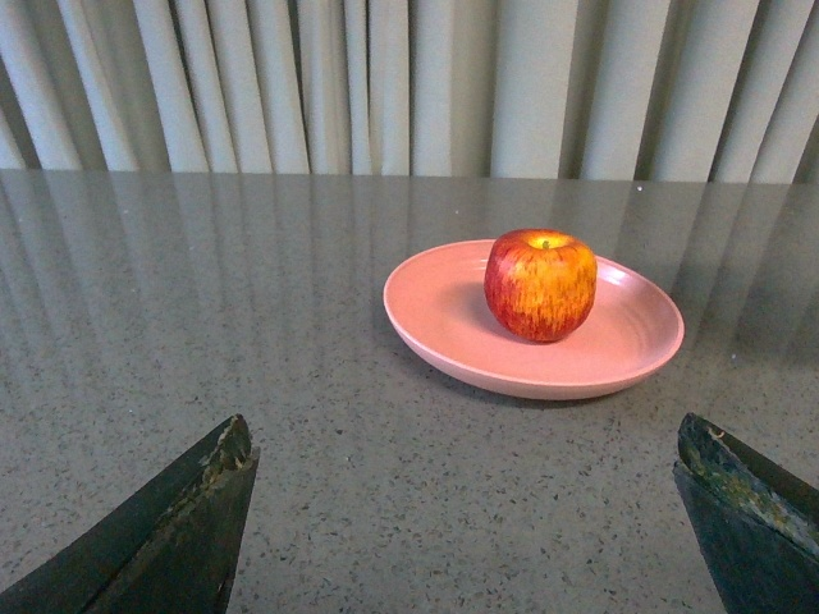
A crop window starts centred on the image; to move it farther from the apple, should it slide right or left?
left

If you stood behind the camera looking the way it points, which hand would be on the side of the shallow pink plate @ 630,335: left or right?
right

